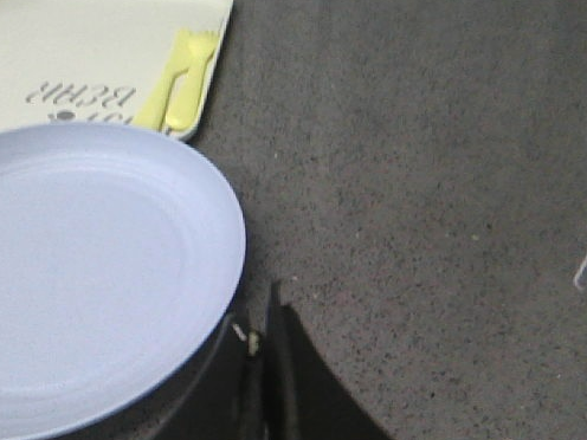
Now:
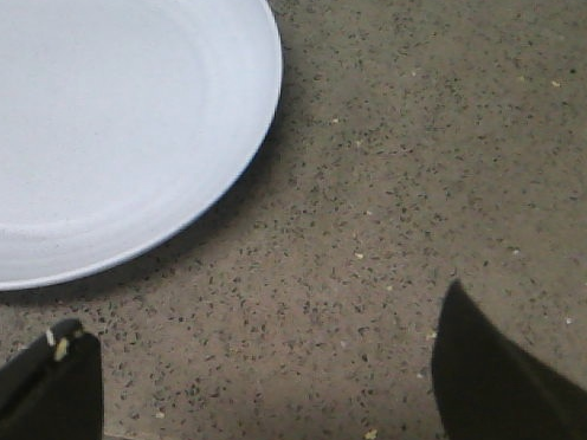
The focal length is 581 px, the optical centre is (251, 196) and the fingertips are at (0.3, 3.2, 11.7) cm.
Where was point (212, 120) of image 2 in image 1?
[189, 284]
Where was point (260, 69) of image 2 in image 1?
[228, 239]
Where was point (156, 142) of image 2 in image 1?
[142, 307]
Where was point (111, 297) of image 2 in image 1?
out of view
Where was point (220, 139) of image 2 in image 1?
[196, 300]
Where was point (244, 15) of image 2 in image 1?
[214, 198]
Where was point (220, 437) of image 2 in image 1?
out of view
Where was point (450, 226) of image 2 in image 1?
[399, 363]
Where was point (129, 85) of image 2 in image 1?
[119, 261]
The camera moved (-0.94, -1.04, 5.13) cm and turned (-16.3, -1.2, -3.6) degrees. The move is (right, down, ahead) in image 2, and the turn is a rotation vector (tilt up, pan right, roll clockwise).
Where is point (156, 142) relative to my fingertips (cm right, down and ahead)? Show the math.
Same point in image 1: (142, 307)
Lens distortion: small
Corrected for the turn = (142, 307) rotated by (16.3, 1.2, 3.6) degrees = (154, 134)
Parallax in y = 134 - 142 = -8 px, too small to triangulate
Depth by eye ≈ 27.9 cm
Right of the camera = (x - centre x) · depth / focal length = (156 - 251) · 27.9 / 581 = -4.6 cm
Down from the camera = (y - centre y) · depth / focal length = (142 - 196) · 27.9 / 581 = -2.6 cm
From the fingertips = (right, down, depth) - fingertips = (-4.6, -2.6, 27.9) - (0.3, 3.2, 11.7) = (-4.9, -5.8, 16.2) cm
Between the fingers? no
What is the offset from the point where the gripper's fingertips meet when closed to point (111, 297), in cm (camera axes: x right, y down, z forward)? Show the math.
Same point in image 1: out of view, so can't triangulate
Depth by eye ≈ 24.2 cm
Right of the camera = (x - centre x) · depth / focal length = (111 - 251) · 24.2 / 581 = -5.8 cm
Down from the camera = (y - centre y) · depth / focal length = (297 - 196) · 24.2 / 581 = 4.2 cm
From the fingertips = (right, down, depth) - fingertips = (-5.8, 4.2, 24.2) - (0.3, 3.2, 11.7) = (-6.1, 1.0, 12.5) cm
Between the fingers? no
